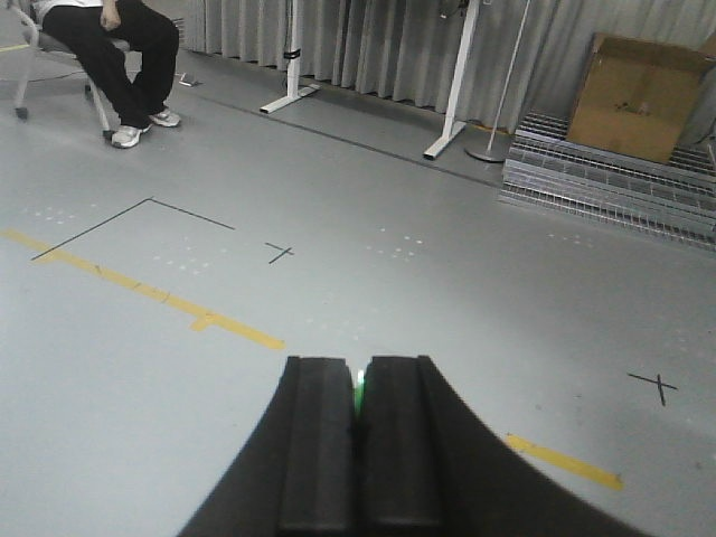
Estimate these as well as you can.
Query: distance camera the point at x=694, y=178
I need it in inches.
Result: It's about 103.1 in away.
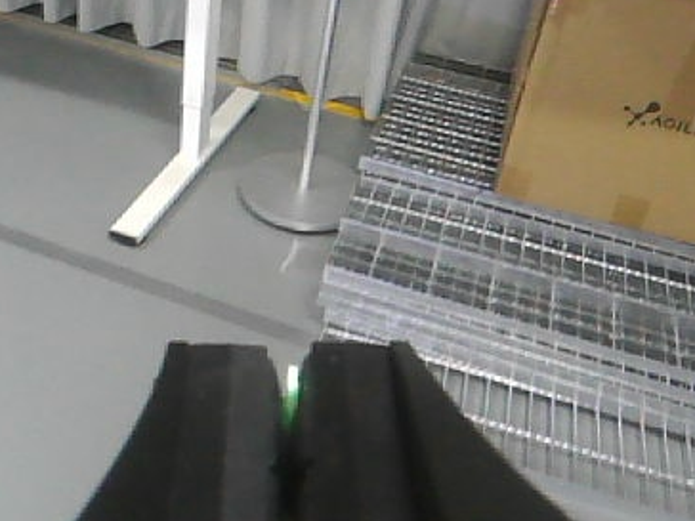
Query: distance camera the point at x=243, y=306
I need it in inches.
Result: It's about 66.6 in away.
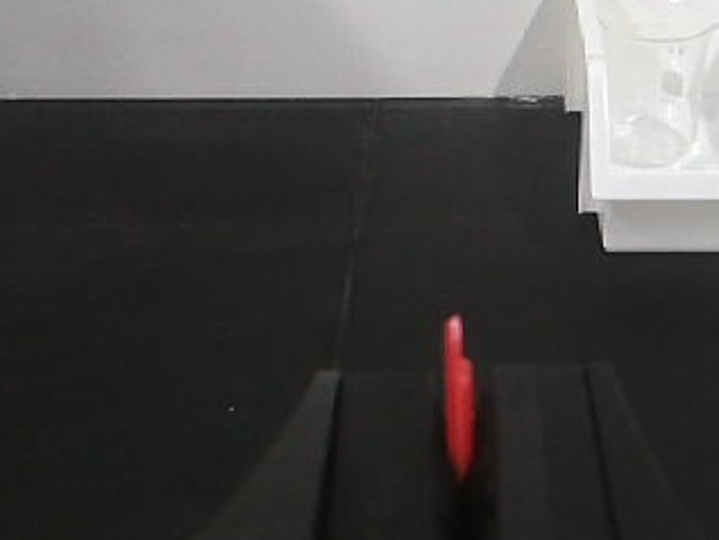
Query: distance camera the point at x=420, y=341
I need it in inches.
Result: It's about 24.1 in away.
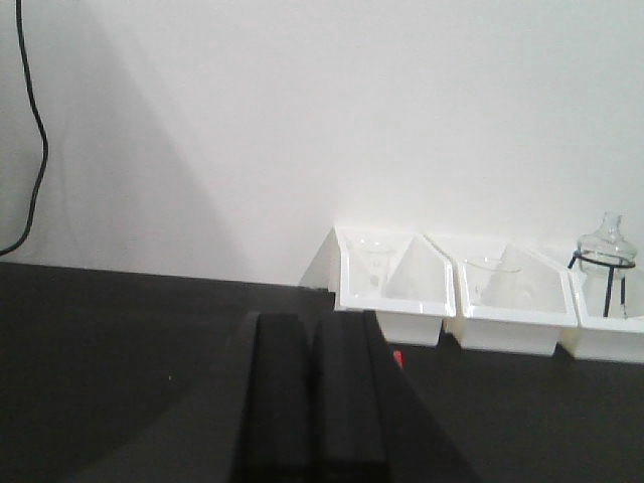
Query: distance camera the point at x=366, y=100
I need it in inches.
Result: It's about 32.8 in away.
